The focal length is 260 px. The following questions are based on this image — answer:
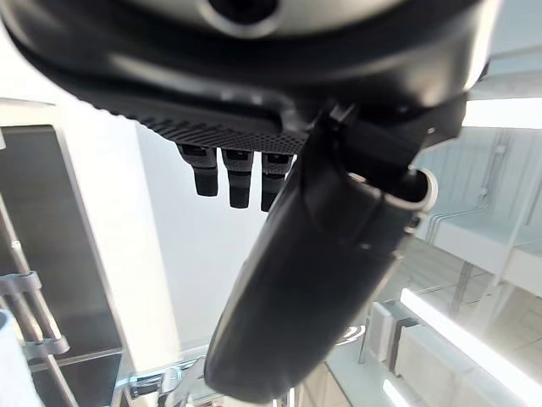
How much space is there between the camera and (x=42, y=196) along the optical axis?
348mm

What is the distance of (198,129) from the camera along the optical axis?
0.071 m

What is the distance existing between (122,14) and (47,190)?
0.431 meters

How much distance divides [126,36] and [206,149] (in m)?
0.076

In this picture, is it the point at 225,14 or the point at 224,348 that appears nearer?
the point at 225,14

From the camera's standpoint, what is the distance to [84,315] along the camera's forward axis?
0.414 m

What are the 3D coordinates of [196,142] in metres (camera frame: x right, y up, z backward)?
(-0.029, 0.024, -0.086)

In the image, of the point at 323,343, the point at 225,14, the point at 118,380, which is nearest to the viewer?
the point at 225,14

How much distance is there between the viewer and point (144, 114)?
0.057 m

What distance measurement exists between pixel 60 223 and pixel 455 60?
1.574 feet

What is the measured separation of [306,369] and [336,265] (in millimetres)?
37

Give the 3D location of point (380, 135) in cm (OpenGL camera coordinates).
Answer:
(1.9, 1.5, -5.0)

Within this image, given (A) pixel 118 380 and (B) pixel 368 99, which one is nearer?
(B) pixel 368 99

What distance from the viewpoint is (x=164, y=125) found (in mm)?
68

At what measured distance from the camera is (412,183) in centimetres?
5.5

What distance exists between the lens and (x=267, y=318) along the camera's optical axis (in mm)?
64

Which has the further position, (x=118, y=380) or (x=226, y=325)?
(x=118, y=380)

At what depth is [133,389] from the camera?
448 mm

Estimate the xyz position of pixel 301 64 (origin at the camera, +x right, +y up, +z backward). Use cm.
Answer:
(0.3, 2.5, -4.3)

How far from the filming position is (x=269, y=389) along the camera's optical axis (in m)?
0.081

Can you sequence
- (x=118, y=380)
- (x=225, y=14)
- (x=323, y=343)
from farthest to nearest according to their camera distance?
(x=118, y=380) > (x=323, y=343) > (x=225, y=14)

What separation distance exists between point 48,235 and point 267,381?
0.434 meters
